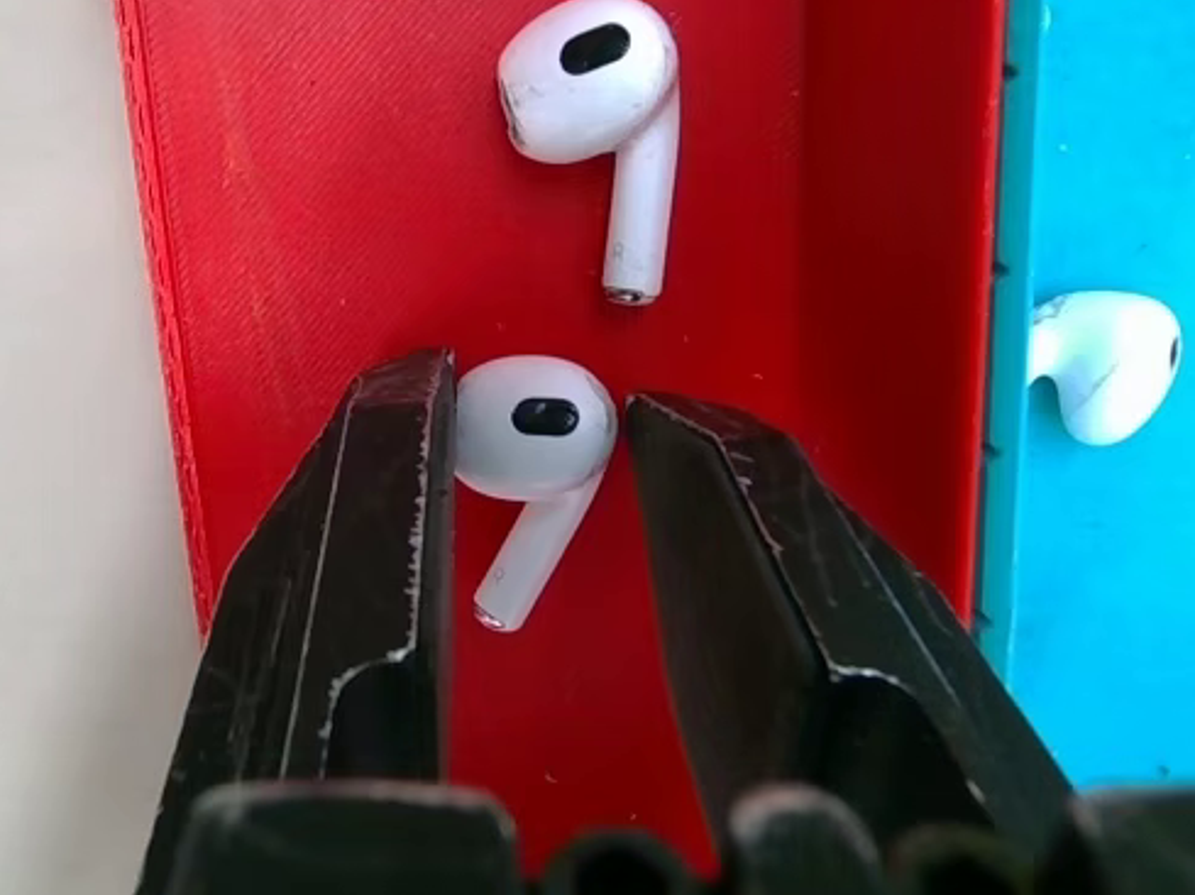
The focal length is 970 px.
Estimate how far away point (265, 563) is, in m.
0.066
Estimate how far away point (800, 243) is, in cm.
10.7
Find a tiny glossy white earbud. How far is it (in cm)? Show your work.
Location: (1103, 343)
Opposite edges: (1104, 292), (1104, 443)
Size in pixels = 443 - 292 = 151 px
Real size ≈ 1.8 cm
Depth = focal length * real size / size in pixels = 970 * 1.8 / 151 = 11.6 cm
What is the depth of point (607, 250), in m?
0.102
